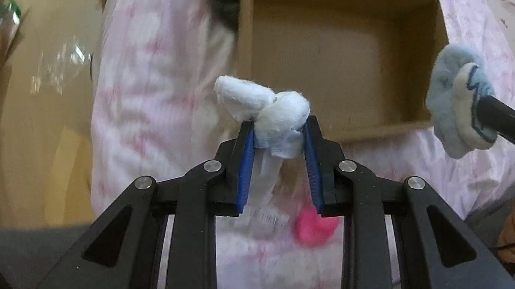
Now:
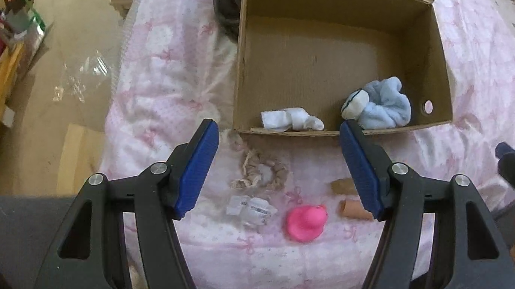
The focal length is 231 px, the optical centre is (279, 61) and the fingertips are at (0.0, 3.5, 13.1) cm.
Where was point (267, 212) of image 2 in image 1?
[277, 219]
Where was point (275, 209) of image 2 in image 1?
[284, 214]
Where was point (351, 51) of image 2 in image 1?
[354, 42]
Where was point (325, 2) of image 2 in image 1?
out of view
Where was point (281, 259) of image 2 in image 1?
[294, 265]
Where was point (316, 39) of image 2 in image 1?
[318, 29]
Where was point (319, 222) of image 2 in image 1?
[330, 224]
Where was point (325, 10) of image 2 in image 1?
out of view
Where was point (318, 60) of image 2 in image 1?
[322, 51]
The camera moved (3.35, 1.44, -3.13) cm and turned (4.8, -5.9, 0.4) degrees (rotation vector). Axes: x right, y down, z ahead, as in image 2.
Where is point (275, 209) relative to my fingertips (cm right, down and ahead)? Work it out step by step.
Same point in image 1: (284, 214)
Lens distortion: too large to triangulate
Depth ≈ 21.7 cm
Right of the camera ≈ -0.4 cm
Down from the camera ≈ 16.2 cm
Offset = (right, down, depth) - fingertips = (-0.4, 16.2, 21.7) - (0.0, 3.5, 13.1) = (-0.4, 12.7, 8.6) cm
Between the fingers? no
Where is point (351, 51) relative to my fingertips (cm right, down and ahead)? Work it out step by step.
Same point in image 1: (354, 42)
Lens distortion: small
Without the rotation = (354, 42) rotated by (-4.8, 5.9, -0.4) degrees = (381, 60)
Shift in x = 381 - 351 = 30 px
Pixels from centre = 381 - 279 = 102 px
Depth = (focal length · move right - pixels from centre · move ahead) / shift = (231 · 3.35 - 102 · (-3.13)) / 30 = (773.85 - (-319.26)) / 30 = 1093.11 / 30 = 36.4 cm
Right of the camera ≈ 11.7 cm
Down from the camera ≈ -1.7 cm
Offset = (right, down, depth) - fingertips = (11.7, -1.7, 36.4) - (0.0, 3.5, 13.1) = (11.7, -5.2, 23.3) cm
Between the fingers? no
